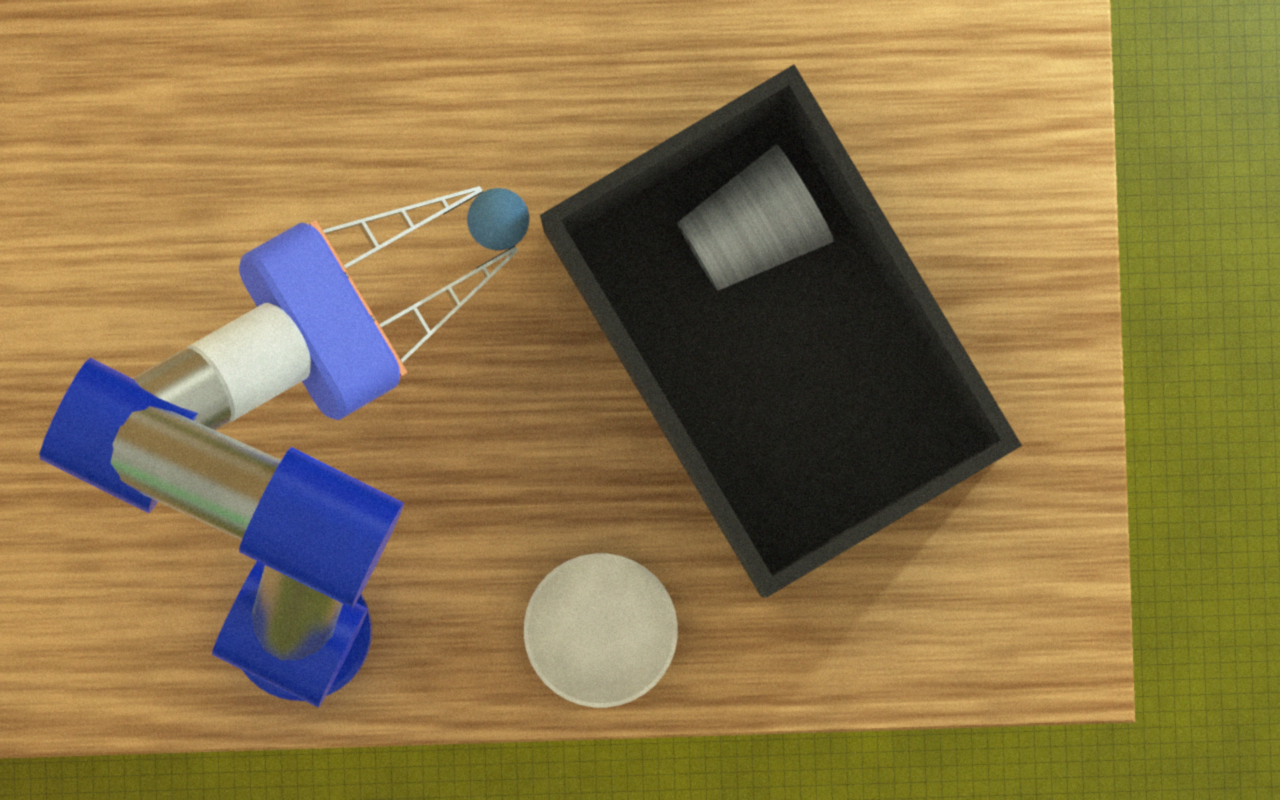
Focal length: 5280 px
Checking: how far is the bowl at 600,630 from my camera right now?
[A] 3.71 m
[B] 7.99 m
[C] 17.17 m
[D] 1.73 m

A

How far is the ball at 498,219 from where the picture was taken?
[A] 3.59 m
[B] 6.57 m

A

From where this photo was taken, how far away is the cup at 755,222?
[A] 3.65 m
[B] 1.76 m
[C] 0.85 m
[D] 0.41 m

A

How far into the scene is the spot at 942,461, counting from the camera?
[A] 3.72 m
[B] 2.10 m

A

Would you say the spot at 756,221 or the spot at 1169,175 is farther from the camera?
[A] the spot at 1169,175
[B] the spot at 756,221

A

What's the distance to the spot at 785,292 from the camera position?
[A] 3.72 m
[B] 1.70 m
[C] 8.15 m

A

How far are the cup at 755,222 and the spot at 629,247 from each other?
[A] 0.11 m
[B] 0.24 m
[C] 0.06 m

A

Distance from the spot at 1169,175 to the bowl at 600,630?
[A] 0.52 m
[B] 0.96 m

B

